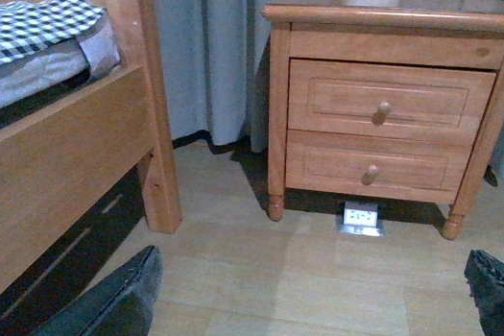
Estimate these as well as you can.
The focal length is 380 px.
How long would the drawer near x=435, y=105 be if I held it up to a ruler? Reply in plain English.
around 367 millimetres
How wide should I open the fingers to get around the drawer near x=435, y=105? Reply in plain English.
About 136 millimetres.
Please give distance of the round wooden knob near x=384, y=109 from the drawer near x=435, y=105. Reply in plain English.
Straight line: 94 millimetres.
